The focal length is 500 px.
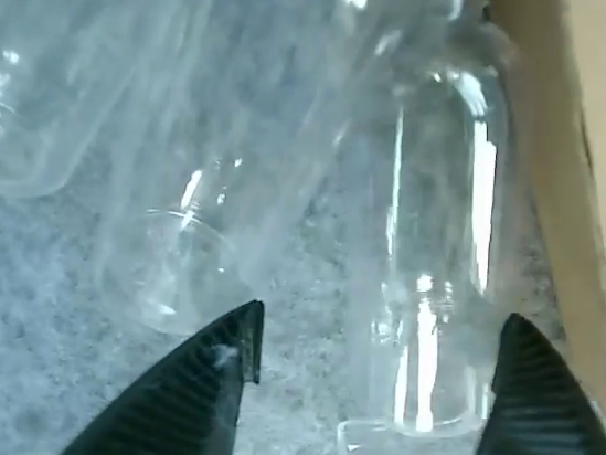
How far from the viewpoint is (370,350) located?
157 mm

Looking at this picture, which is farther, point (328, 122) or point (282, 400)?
point (282, 400)

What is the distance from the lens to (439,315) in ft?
0.497

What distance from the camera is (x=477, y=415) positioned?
6.53 inches

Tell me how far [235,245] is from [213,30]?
0.058 metres

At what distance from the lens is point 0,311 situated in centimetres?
15.4

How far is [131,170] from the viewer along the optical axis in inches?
5.32

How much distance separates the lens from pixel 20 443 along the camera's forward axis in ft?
0.568

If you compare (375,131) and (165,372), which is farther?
(375,131)

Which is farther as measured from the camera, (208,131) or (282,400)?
(282,400)

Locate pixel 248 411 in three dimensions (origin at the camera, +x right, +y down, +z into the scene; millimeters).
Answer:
(-18, 61, 167)

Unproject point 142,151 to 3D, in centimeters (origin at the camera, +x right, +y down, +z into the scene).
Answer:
(-4.3, -2.0, 13.3)

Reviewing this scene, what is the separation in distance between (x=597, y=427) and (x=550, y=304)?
76 mm

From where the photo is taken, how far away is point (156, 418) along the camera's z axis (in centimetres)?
8.7

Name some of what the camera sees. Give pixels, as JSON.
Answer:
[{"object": "clear bottle", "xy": [435, 236]}, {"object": "cardboard box", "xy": [584, 125]}]

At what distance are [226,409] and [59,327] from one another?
0.085 metres

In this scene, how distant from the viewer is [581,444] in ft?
0.253

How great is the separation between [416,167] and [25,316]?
0.125 metres
